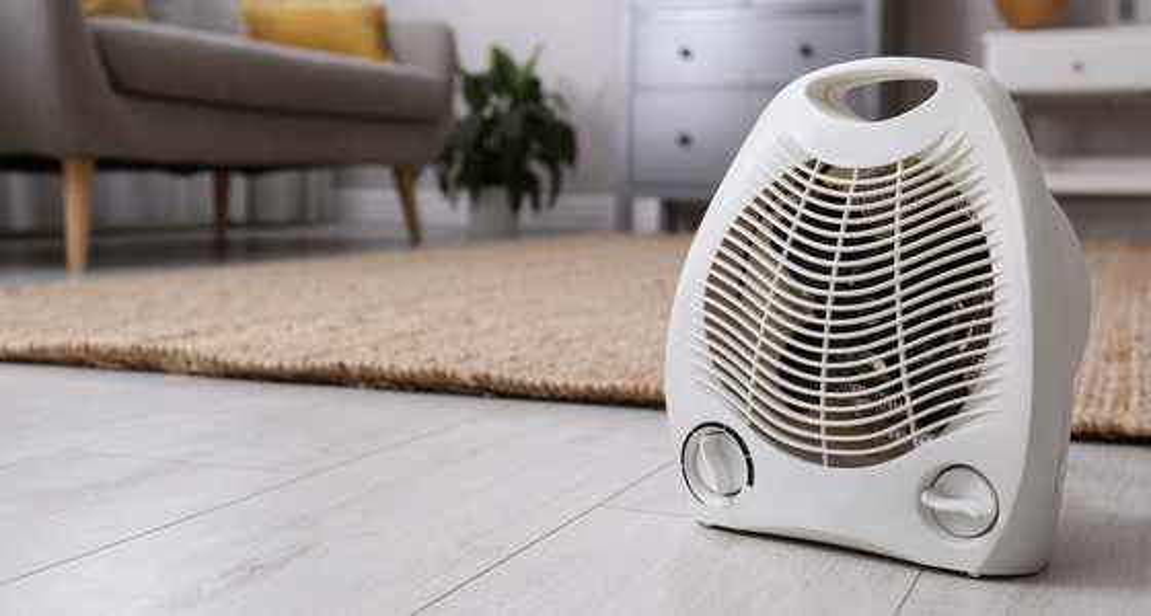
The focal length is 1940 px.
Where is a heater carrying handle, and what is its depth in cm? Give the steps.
Pixel: (899, 128)
Edge pixels: (788, 120), (1006, 93)
Apparent size = √((1006 - 788)² + (120 - 93)²) = 220 px
Physical size ≈ 11.4 cm
Depth = focal length × physical size / apparent size = 1940 × 11.4 / 220 = 100.5 cm
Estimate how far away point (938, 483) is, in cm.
99.5
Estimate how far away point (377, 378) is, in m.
1.522
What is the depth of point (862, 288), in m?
1.010
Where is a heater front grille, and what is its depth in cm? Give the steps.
Pixel: (851, 306)
Edge pixels: (769, 438), (958, 142)
Apparent size = √((958 - 769)² + (438 - 142)²) = 351 px
Physical size ≈ 18.4 cm
Depth = focal length × physical size / apparent size = 1940 × 18.4 / 351 = 101.7 cm
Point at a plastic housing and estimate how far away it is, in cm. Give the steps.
Pixel: (773, 309)
Edge pixels: (880, 58), (888, 555)
Apparent size = √((888 - 880)² + (555 - 58)²) = 497 px
Physical size ≈ 25.9 cm
Depth = focal length × physical size / apparent size = 1940 × 25.9 / 497 = 101.1 cm
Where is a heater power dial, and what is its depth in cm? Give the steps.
Pixel: (962, 502)
Edge pixels: (936, 483), (993, 522)
Apparent size = √((993 - 936)² + (522 - 483)²) = 69 px
Physical size ≈ 3.5 cm
Depth = focal length × physical size / apparent size = 1940 × 3.5 / 69 = 98.4 cm
